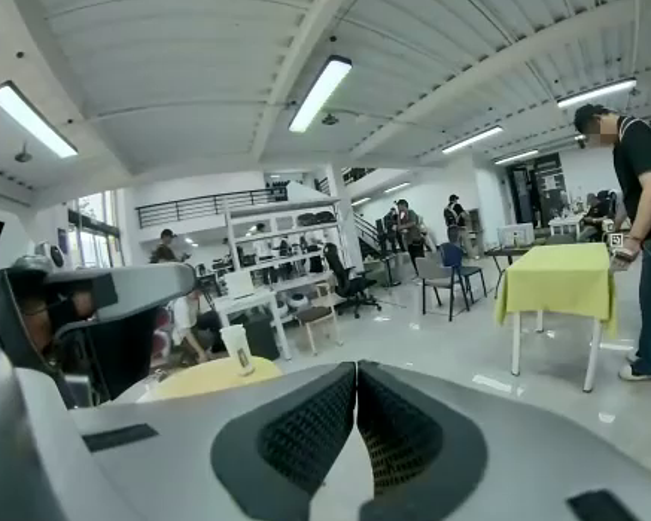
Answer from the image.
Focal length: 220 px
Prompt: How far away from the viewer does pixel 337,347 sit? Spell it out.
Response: two hundred forty-six centimetres

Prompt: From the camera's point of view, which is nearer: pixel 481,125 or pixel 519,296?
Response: pixel 519,296

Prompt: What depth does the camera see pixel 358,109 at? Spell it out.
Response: two hundred seventy-six centimetres

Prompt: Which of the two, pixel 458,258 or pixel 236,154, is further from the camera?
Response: pixel 236,154

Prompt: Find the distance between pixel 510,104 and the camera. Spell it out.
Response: two hundred fifty-five centimetres

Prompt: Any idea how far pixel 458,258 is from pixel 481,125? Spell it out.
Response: three hundred five centimetres

